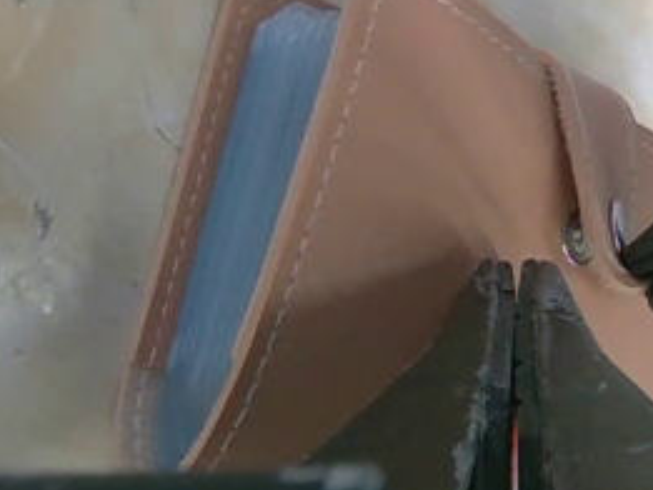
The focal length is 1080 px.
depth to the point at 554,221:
15.7 cm
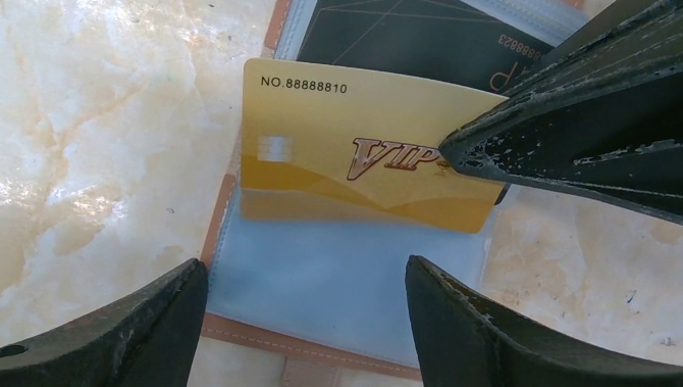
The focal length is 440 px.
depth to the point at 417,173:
14.5 cm
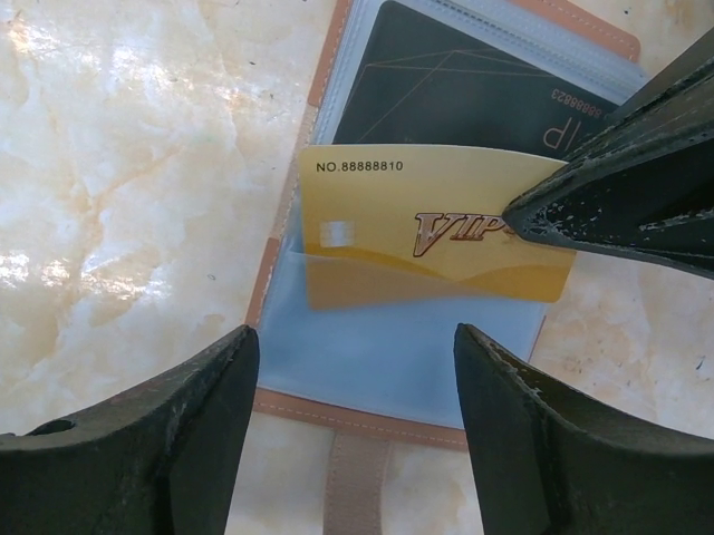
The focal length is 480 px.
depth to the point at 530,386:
9.5 cm
